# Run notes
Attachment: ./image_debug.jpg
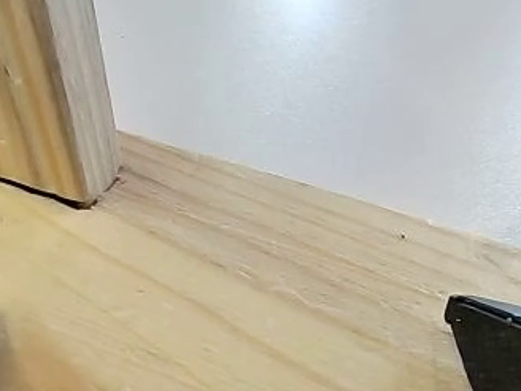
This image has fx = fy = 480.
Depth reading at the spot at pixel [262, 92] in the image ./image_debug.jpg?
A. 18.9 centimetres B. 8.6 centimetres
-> A
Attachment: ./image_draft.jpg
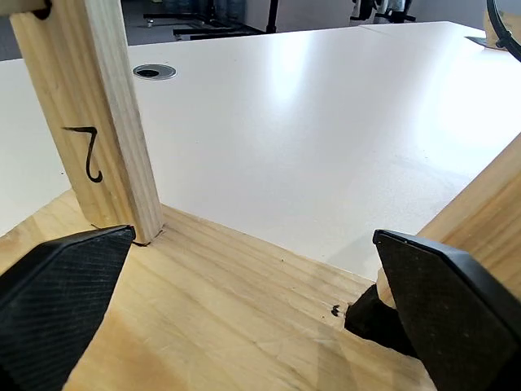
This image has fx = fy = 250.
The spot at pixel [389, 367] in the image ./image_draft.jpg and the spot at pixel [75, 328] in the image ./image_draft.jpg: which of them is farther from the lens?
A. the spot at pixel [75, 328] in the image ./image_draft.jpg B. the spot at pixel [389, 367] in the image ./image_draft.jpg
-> B
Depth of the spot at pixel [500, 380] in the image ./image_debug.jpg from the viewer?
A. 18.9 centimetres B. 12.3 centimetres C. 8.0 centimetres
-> C
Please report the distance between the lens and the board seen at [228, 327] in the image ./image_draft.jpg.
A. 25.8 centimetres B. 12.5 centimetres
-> B
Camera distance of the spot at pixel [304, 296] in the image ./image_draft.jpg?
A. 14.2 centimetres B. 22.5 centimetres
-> A
